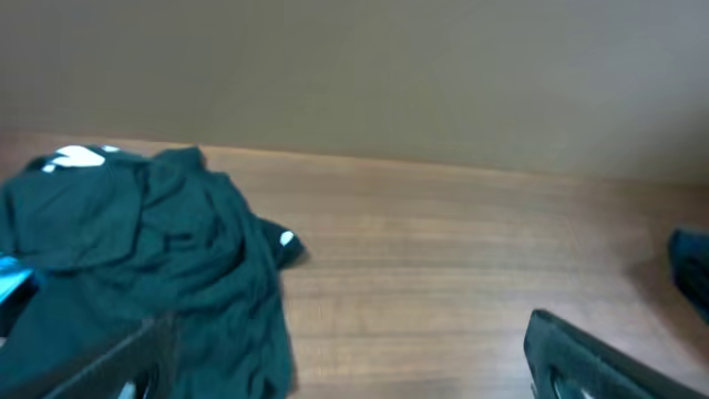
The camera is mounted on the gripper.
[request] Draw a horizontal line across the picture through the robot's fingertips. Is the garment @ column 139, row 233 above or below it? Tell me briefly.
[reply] The garment @ column 139, row 233 appears above the robot's fingertips in the picture.
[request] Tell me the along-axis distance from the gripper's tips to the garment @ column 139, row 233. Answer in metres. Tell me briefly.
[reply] About 0.266 m along the axis.
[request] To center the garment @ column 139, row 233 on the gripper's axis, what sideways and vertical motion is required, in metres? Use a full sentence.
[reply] It's 0.238 m to the left and 0.134 m down in the gripper's frame.
